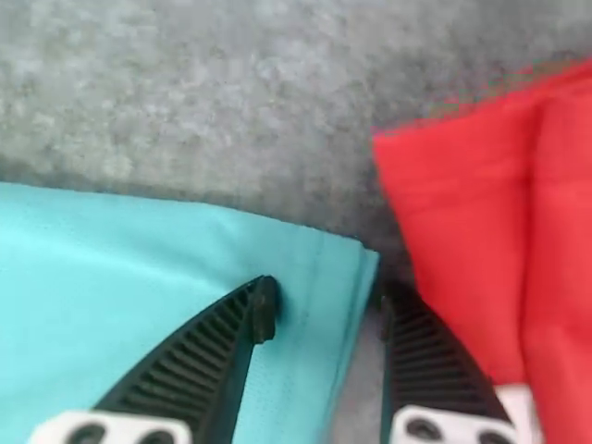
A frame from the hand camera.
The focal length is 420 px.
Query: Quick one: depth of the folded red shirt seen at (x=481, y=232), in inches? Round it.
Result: 4 in.
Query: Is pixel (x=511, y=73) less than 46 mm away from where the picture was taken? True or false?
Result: False.
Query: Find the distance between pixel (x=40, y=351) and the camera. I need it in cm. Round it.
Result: 12 cm.
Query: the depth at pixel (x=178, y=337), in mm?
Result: 98 mm.
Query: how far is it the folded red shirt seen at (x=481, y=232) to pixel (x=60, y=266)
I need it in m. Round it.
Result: 0.11 m.
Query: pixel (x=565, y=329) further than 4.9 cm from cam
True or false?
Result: True.
